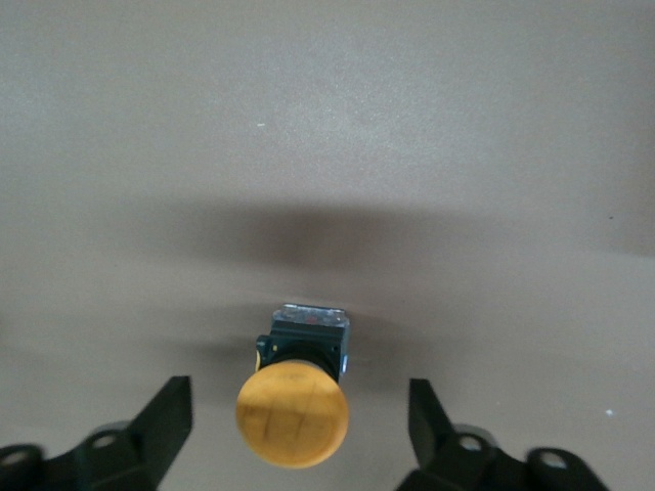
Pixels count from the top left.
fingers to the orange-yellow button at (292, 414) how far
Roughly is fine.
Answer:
3 cm
